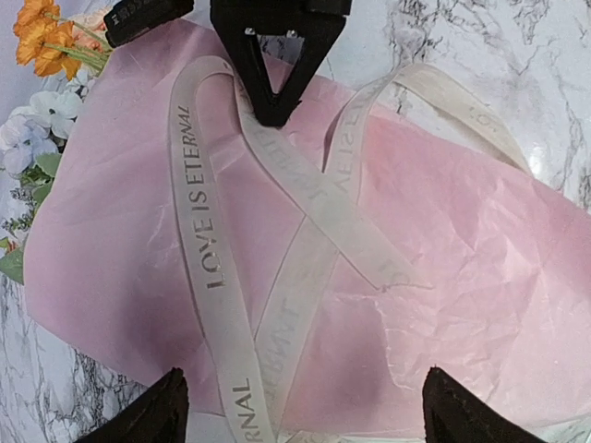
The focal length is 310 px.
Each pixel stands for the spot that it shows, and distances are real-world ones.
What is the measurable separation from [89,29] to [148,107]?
0.700ft

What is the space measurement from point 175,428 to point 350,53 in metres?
0.23

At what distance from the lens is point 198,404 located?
15.5 centimetres

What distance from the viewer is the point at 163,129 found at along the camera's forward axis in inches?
6.79

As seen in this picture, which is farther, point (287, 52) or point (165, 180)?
point (287, 52)

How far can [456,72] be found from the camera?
0.563ft

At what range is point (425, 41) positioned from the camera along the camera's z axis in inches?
7.05

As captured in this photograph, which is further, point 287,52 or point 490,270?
point 287,52

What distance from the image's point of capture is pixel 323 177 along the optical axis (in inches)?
6.64

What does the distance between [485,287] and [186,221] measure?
6.11 inches

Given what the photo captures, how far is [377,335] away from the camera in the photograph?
13.7 cm

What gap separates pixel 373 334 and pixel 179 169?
133 mm

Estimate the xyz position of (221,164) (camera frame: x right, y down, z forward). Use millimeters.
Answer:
(-46, -37, 174)

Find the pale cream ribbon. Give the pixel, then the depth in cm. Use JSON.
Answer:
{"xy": [208, 268], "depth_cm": 15.5}

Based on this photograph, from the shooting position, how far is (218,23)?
12.9 cm

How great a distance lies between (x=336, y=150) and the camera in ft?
0.56

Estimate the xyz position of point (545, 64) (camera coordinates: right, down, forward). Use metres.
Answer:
(0.174, -0.117, 0.153)

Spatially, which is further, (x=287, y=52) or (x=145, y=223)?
(x=287, y=52)
